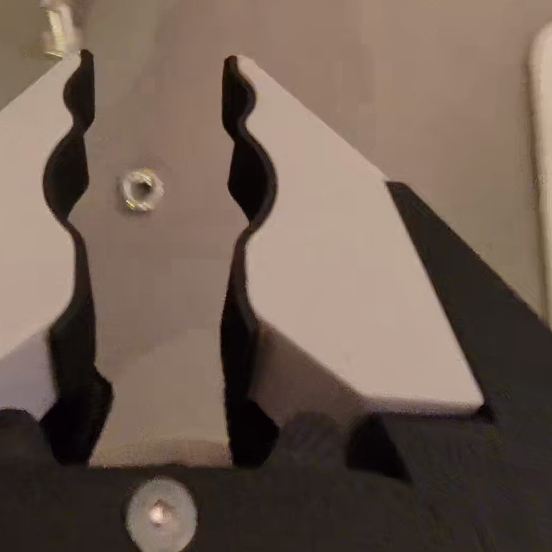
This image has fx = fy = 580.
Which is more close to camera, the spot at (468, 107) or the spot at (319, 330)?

spot at (319, 330)

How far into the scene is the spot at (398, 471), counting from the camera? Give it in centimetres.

6.8

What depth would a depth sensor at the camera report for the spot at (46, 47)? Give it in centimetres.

23.6

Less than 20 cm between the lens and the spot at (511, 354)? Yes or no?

Yes.

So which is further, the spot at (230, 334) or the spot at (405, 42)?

spot at (405, 42)

